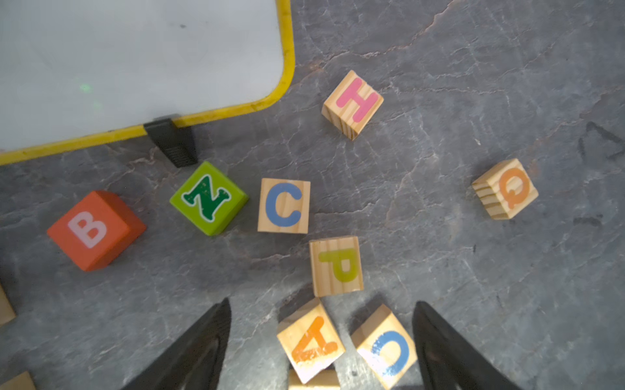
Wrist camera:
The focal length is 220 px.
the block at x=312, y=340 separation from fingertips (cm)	4
